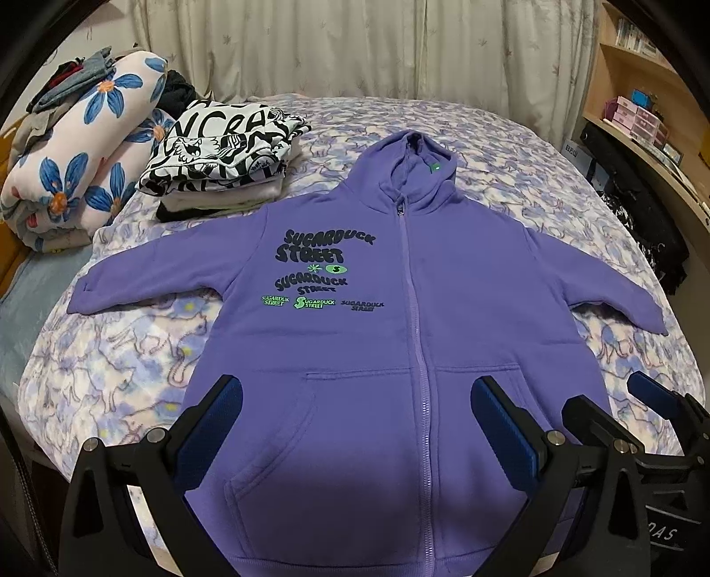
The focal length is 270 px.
(1) Give an estimate of the distance between the purple hoodie at 444,337 and the bed at 510,147.
Solution: Roughly 32.0 in
(2) What's the z-distance of the point at 482,341 from the camera?
Solution: Roughly 11.4 in
(3) The bed at 510,147 and the purple hoodie at 444,337: which of them is farther from the lens?
Solution: The bed
(4) i need the depth for the point at 353,167
Solution: Roughly 19.7 in
